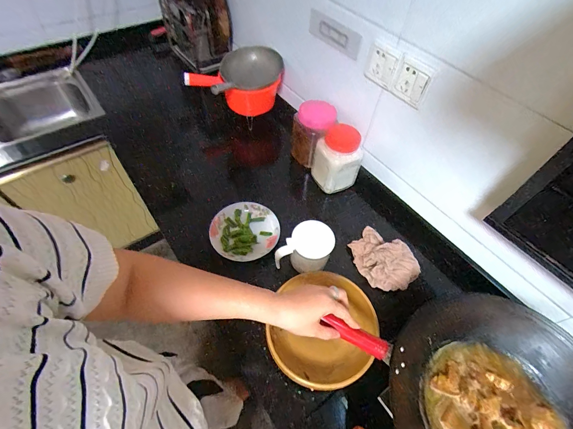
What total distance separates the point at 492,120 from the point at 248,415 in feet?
4.270

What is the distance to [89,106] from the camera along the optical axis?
1217 mm

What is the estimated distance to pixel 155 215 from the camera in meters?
1.302

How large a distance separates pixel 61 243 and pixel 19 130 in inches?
45.57

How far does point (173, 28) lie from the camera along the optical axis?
1.147 meters

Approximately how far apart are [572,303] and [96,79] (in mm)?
1610

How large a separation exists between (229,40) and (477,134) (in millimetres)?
935

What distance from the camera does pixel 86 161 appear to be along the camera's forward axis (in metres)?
1.052

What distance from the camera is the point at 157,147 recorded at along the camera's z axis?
1190 millimetres

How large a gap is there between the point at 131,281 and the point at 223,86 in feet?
2.274

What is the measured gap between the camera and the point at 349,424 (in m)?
0.571

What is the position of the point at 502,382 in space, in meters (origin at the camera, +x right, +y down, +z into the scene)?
(0.381, 0.296, 0.527)

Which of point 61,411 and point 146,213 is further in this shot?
point 146,213

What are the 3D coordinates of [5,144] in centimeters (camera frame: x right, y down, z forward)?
(-99.7, -24.9, 106.1)

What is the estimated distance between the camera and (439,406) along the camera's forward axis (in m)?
0.511

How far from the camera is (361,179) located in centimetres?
87.3

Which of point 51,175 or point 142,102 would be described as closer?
point 51,175

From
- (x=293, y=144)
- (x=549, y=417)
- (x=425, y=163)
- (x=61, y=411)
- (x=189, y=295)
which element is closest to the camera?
(x=61, y=411)

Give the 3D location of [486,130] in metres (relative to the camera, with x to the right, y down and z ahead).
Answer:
(0.425, -0.179, 0.636)

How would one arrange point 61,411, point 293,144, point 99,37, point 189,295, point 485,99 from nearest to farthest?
1. point 61,411
2. point 189,295
3. point 485,99
4. point 293,144
5. point 99,37

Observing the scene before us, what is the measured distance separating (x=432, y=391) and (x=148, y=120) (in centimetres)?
120.4

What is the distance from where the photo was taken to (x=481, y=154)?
0.658m

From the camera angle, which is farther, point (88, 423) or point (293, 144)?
point (293, 144)
